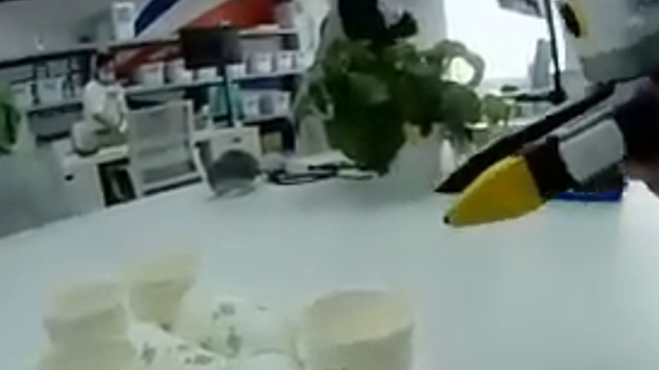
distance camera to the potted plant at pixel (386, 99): 82.6 centimeters.
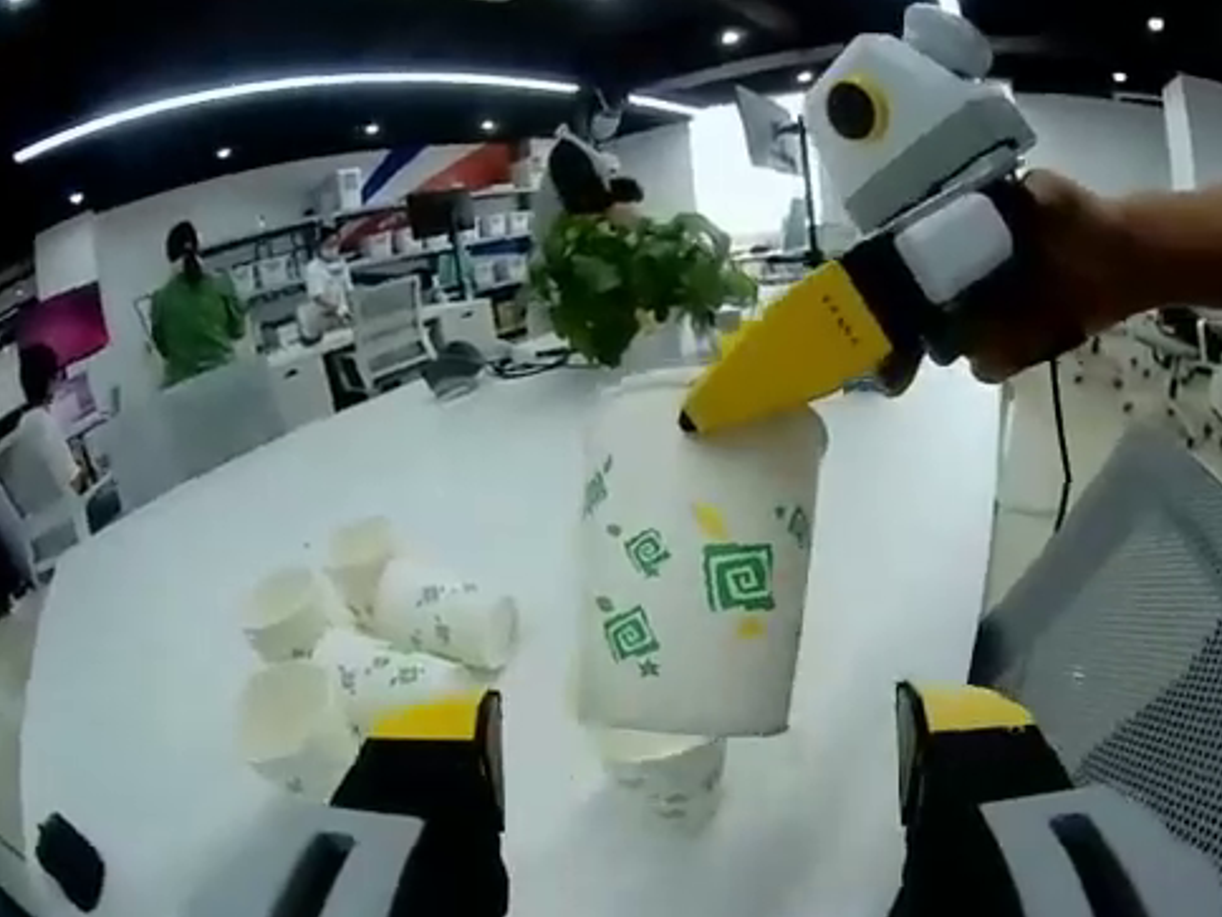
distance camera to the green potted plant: 76.0 centimeters.
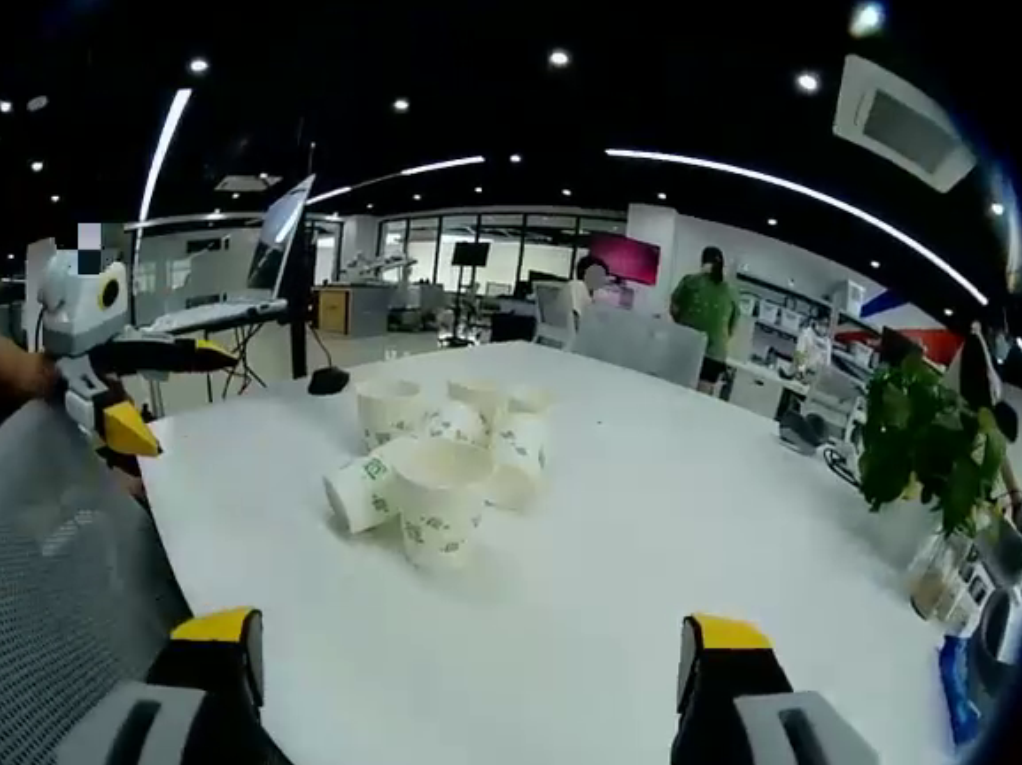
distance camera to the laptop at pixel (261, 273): 65.0 centimeters.
